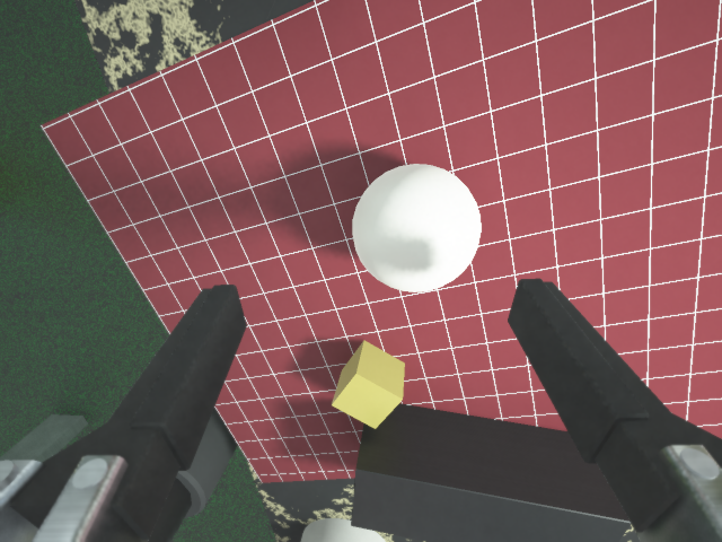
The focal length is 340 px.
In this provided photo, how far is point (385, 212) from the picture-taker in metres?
0.13

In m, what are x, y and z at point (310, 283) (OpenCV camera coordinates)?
(-0.031, 0.008, 0.209)

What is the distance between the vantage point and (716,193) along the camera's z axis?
15.5 cm

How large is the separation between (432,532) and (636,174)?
22.6cm

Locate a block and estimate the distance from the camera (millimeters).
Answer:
[370,385], 195 millimeters

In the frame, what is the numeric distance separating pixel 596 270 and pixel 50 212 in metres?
1.45

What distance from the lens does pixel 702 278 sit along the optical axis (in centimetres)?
17.2

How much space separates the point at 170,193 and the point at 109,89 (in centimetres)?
5.7

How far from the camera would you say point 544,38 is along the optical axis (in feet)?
0.46

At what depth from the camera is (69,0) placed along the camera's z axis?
817 millimetres

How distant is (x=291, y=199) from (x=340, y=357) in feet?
0.36

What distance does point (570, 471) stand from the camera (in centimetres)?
20.1

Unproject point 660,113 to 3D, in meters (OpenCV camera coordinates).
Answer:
(0.128, -0.067, 0.146)

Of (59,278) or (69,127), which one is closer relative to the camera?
(69,127)

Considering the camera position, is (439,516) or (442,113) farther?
(439,516)

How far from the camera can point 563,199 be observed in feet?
0.54

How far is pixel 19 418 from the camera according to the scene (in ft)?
5.31

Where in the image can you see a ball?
(416, 227)

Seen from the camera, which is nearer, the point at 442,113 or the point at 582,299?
the point at 442,113
